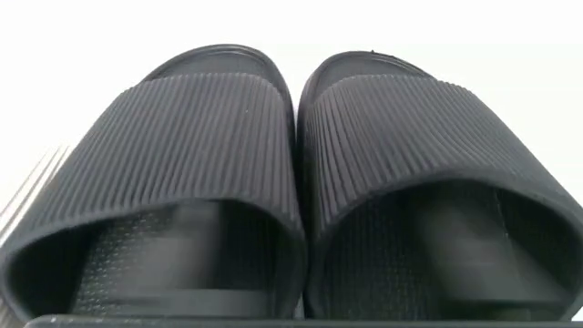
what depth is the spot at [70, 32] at About 22.6 centimetres.
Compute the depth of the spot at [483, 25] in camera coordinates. The spot at [483, 25] sits about 26.6 centimetres away.
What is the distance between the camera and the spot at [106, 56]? It's 23.3 centimetres away.
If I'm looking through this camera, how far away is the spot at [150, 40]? 23.4 centimetres, roughly.
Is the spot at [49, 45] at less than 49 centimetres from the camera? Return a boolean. True
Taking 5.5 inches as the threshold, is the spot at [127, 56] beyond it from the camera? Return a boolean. True
